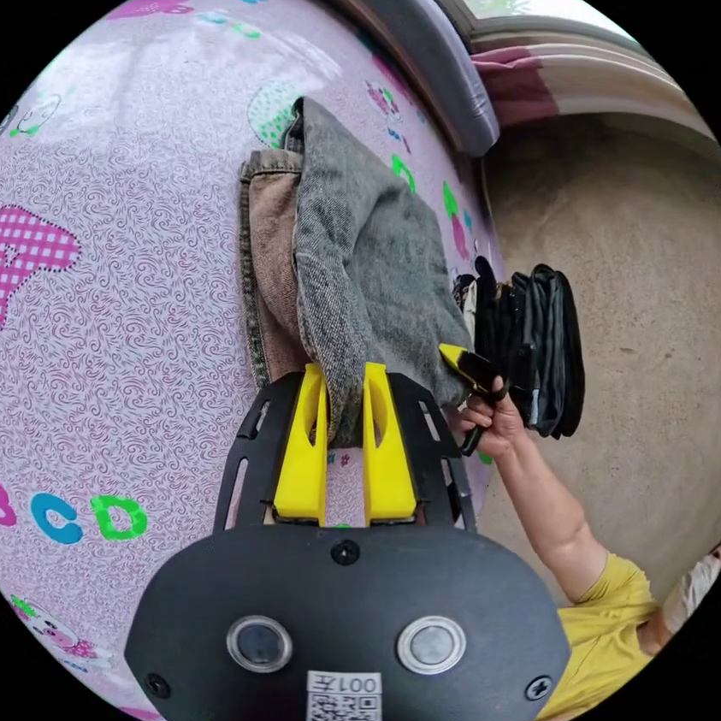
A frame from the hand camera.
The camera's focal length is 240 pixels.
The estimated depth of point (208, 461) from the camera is 17.2 centimetres.
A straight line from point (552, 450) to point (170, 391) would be 119.5 centimetres long.
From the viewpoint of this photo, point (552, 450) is 77.6 centimetres away.
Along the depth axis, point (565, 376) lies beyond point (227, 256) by 22.8 centimetres.
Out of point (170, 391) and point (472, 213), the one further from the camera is point (472, 213).
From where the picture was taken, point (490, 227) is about 99.0 centimetres away.
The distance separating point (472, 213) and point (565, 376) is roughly 80.8 centimetres.
